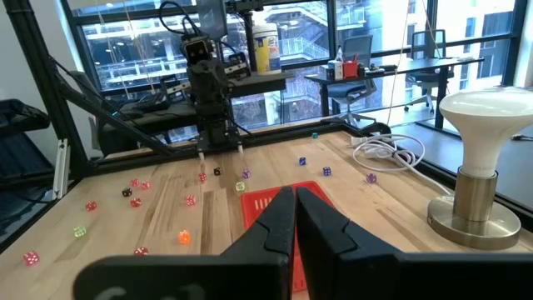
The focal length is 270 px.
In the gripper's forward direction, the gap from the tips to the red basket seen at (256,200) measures 24 cm.
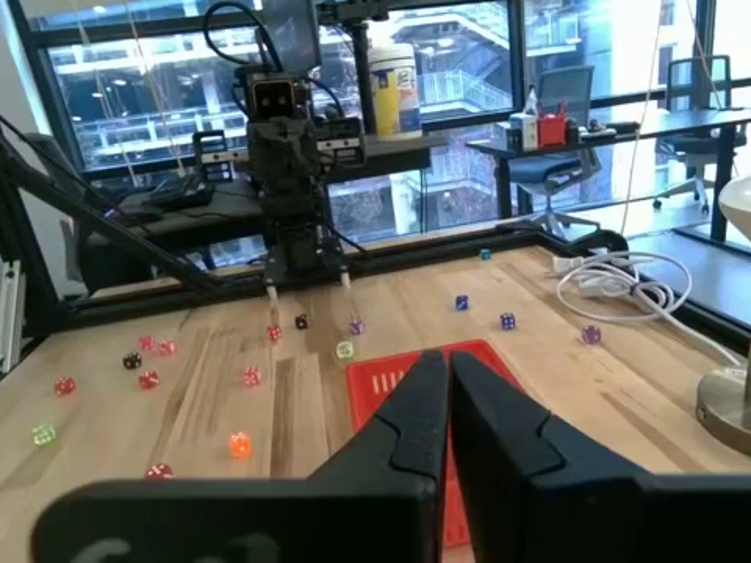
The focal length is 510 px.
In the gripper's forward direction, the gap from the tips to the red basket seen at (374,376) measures 24 cm.
